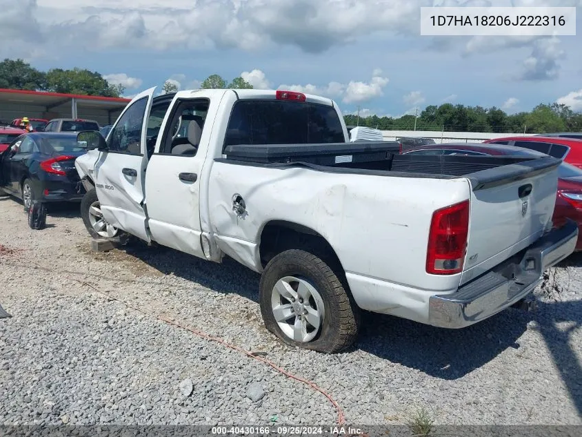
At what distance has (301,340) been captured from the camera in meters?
4.01

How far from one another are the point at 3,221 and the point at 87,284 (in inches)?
183

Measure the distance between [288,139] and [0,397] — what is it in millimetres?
3328

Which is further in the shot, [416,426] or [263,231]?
[263,231]

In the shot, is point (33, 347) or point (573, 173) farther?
point (573, 173)

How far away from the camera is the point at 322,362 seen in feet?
12.6

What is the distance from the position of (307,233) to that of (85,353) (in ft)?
6.40

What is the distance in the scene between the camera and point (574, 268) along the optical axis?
254 inches

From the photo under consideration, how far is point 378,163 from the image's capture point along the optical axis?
5.30 m

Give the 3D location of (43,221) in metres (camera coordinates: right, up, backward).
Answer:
(-4.04, -0.06, -8.34)

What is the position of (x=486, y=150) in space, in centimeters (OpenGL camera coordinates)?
(298, 103, -778)

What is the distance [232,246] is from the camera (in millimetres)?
4441

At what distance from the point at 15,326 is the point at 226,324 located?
1822mm

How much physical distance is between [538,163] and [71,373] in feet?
12.8

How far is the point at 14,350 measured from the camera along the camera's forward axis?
401 centimetres

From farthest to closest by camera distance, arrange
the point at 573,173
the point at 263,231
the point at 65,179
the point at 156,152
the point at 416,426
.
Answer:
the point at 65,179, the point at 573,173, the point at 156,152, the point at 263,231, the point at 416,426

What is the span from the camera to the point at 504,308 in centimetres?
348

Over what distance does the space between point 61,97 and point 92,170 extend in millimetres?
31698

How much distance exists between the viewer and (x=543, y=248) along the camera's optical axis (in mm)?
4009

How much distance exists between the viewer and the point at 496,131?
3873 cm

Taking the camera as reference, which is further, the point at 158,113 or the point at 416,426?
the point at 158,113

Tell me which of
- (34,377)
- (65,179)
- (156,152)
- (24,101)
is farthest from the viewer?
(24,101)

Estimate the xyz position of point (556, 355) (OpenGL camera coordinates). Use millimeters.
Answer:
(2124, -1094, -4095)
